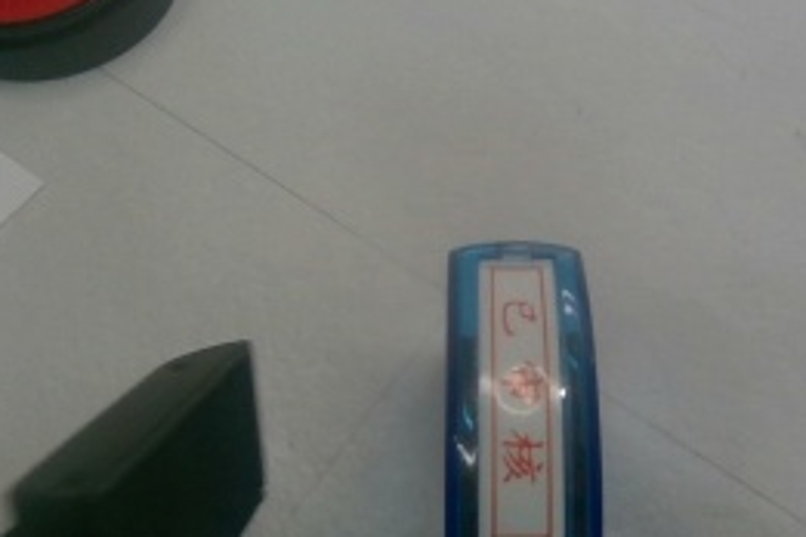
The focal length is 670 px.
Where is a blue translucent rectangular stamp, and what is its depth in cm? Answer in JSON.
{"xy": [526, 507], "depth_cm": 8.1}
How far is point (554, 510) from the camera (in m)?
0.081
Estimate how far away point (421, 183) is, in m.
0.162
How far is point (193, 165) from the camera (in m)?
0.163
